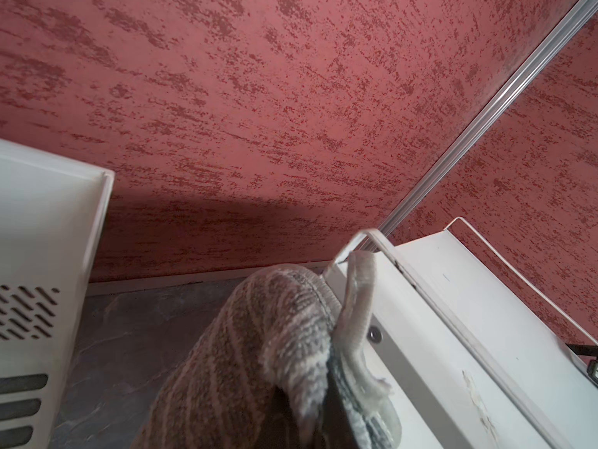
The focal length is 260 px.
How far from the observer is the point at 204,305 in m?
0.477

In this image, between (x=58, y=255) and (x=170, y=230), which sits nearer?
(x=58, y=255)

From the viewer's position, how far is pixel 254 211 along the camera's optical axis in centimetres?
50.0

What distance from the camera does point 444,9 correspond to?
38.1 cm

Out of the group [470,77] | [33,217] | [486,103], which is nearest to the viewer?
[33,217]

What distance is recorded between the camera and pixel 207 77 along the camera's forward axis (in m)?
0.292

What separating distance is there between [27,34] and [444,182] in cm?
85.2

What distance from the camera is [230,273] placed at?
56.4 centimetres

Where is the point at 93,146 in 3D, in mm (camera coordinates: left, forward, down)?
(222, 287, -80)

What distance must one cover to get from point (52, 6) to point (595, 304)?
95.4cm

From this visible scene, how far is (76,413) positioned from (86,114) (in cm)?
30.4

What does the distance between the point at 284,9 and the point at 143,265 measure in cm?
41.4

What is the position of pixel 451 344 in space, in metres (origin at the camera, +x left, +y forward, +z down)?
(-0.083, 0.141, 0.061)

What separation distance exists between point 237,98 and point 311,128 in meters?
0.135

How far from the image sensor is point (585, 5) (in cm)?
55.0

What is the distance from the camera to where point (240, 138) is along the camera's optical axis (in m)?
0.369

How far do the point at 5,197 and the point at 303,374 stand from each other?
23.5cm

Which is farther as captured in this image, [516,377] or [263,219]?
[263,219]

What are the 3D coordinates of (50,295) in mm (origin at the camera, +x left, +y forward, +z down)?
(232, 251, 62)

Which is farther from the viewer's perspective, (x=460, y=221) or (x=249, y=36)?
(x=460, y=221)

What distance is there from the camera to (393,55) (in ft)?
1.297

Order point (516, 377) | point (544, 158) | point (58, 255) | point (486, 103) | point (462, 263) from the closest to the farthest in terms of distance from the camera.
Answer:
point (516, 377), point (58, 255), point (462, 263), point (544, 158), point (486, 103)

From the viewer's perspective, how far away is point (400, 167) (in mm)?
664
